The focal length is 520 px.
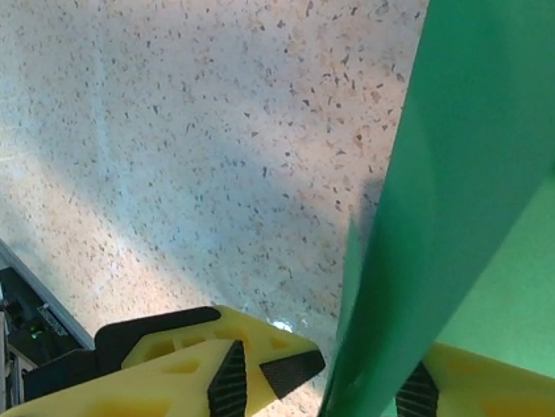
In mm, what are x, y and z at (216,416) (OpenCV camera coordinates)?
(-8, 29, 75)

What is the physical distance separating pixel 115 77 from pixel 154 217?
0.07 m

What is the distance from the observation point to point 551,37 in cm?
10.3

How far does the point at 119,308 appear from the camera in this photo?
33.2cm

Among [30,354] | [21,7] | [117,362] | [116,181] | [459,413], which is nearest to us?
[459,413]

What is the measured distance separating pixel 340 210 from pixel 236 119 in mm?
56

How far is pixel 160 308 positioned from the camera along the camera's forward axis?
290mm

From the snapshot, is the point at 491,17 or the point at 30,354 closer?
the point at 491,17

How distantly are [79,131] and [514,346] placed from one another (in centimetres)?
25.8

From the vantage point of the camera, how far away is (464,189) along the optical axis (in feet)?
0.43

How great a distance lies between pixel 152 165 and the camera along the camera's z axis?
0.829 feet

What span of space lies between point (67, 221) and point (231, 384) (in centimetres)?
30.2

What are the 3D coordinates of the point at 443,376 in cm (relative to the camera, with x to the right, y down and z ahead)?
(2.4, 2.4, 7.3)

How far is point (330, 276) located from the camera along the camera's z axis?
183 millimetres

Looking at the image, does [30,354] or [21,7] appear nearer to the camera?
[21,7]

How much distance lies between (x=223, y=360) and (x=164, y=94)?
0.553 ft

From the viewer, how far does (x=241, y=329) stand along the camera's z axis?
176 millimetres

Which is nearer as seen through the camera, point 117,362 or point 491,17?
point 491,17

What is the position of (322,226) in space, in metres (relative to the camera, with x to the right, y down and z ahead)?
(0.016, 0.006, 0.178)

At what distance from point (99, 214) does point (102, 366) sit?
16.8 cm

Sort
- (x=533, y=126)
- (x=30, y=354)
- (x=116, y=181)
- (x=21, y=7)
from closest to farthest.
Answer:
(x=533, y=126) → (x=116, y=181) → (x=21, y=7) → (x=30, y=354)

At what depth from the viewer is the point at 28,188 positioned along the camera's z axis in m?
0.40

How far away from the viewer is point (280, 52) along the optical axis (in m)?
0.17
